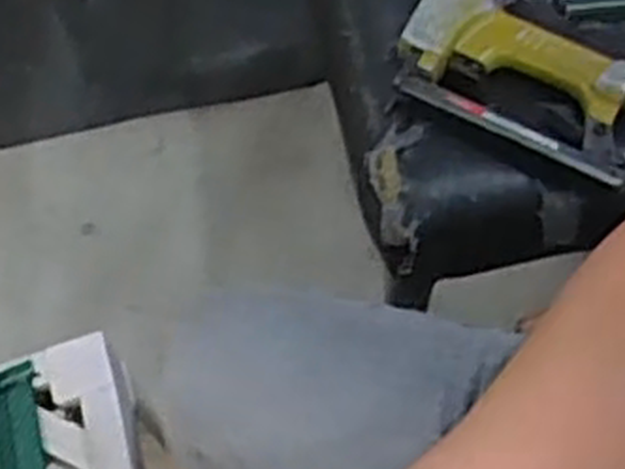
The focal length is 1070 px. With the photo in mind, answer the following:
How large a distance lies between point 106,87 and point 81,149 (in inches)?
7.43

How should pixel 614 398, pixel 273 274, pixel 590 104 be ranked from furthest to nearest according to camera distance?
1. pixel 273 274
2. pixel 590 104
3. pixel 614 398

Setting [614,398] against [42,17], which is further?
[42,17]

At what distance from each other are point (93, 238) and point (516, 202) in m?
0.657

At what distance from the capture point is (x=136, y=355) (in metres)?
1.229

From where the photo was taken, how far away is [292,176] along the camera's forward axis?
1.272 meters

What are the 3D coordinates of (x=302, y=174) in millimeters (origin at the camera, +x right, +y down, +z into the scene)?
(-12, -72, 1271)

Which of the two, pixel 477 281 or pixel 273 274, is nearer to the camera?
pixel 477 281

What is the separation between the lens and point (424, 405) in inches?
22.16

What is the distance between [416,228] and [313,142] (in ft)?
1.788

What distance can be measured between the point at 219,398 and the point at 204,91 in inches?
33.85

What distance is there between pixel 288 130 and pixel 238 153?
2.67 inches

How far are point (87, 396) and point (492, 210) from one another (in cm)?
30.5

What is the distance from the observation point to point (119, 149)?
4.266 ft

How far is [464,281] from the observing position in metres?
0.789

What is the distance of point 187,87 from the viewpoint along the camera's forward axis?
144.6cm

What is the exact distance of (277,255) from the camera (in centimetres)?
127.6

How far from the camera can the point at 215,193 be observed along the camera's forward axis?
1.281 meters

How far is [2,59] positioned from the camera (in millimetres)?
1482

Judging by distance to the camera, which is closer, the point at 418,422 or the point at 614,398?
the point at 614,398

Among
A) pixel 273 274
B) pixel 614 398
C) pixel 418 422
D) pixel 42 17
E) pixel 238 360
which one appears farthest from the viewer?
pixel 42 17

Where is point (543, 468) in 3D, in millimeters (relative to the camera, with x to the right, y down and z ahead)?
(99, 100, 464)

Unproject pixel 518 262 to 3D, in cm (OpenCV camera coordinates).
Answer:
(15.1, 2.1, 78.2)
